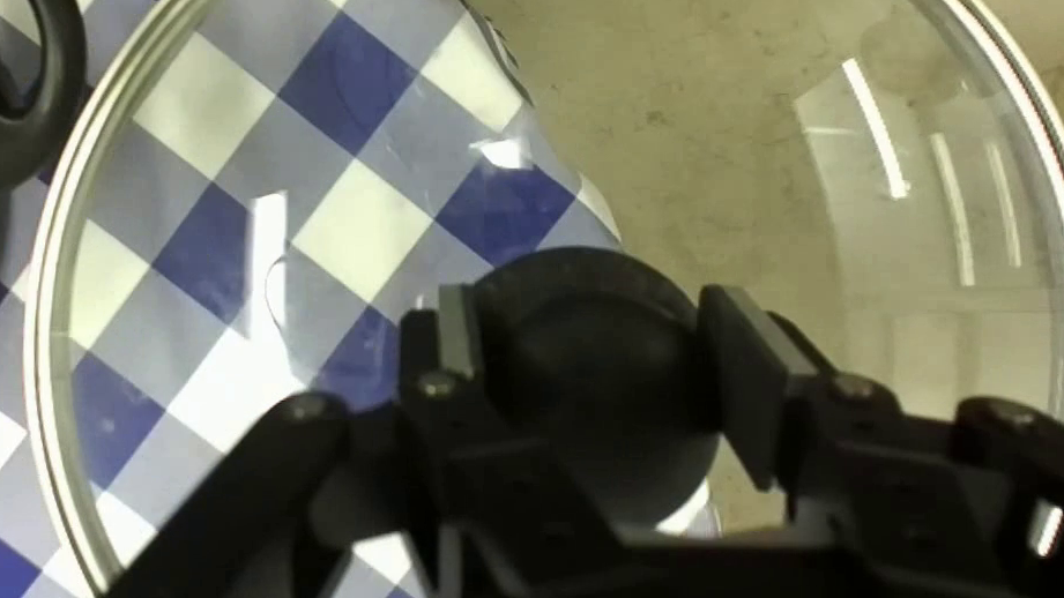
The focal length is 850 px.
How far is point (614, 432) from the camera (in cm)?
15.2
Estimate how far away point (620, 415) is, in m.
0.15
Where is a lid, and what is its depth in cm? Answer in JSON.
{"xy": [425, 61], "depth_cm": 33.8}
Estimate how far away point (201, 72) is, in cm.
33.9
